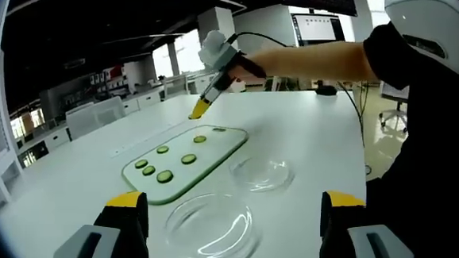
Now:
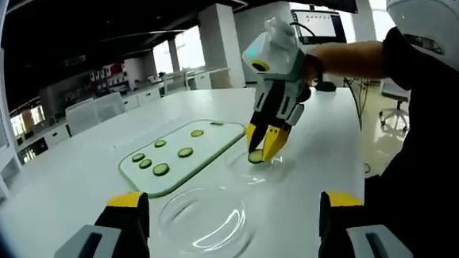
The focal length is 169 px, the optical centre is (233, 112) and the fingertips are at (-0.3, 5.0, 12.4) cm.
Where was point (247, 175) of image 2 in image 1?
[251, 182]
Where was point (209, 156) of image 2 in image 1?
[212, 163]
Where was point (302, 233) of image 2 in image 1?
[304, 240]
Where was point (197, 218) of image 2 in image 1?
[203, 225]
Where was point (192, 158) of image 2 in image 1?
[196, 165]
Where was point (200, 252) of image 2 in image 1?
out of view
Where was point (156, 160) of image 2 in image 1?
[160, 167]
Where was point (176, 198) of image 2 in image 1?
[182, 205]
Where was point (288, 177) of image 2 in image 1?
[292, 182]
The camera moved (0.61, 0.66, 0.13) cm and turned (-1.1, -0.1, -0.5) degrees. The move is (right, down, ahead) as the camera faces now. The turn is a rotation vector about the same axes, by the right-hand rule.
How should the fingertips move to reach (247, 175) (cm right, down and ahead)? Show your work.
Match in image 1: (251, 182)
Lens distortion: small
Corrected for the turn = (251, 182) rotated by (1.1, 0.1, 0.5) degrees = (251, 178)
Shift in x = 251 - 247 = 4 px, too small to triangulate
Depth ≈ 25.0 cm
Right of the camera ≈ 2.2 cm
Down from the camera ≈ 9.9 cm
From the fingertips = (right, down, depth) - fingertips = (2.2, 9.9, 25.0) - (-0.3, 5.0, 12.4) = (2.5, 4.9, 12.6) cm
Would closing now pinch that exact spot? no
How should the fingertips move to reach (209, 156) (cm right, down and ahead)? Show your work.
Match in image 1: (212, 163)
Lens distortion: small
Corrected for the turn = (212, 163) rotated by (1.1, 0.1, 0.5) degrees = (212, 159)
Shift in x = 212 - 209 = 3 px, too small to triangulate
Depth ≈ 31.0 cm
Right of the camera ≈ -4.6 cm
Down from the camera ≈ 8.4 cm
From the fingertips = (right, down, depth) - fingertips = (-4.6, 8.4, 31.0) - (-0.3, 5.0, 12.4) = (-4.3, 3.4, 18.6) cm
Would closing now pinch that exact spot? no
